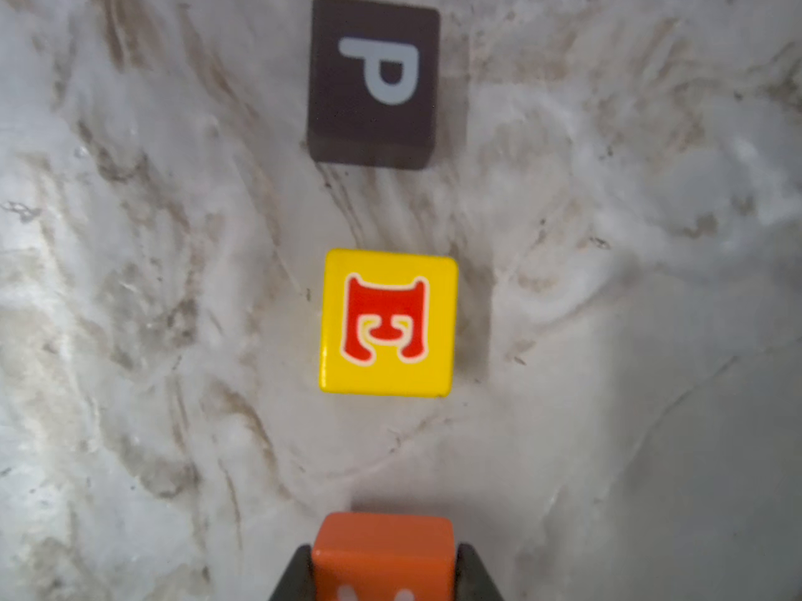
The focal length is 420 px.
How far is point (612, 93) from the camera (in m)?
0.115
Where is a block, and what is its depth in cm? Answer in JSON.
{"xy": [375, 43], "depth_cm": 9.4}
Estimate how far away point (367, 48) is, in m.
0.094
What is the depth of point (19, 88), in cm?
10.0
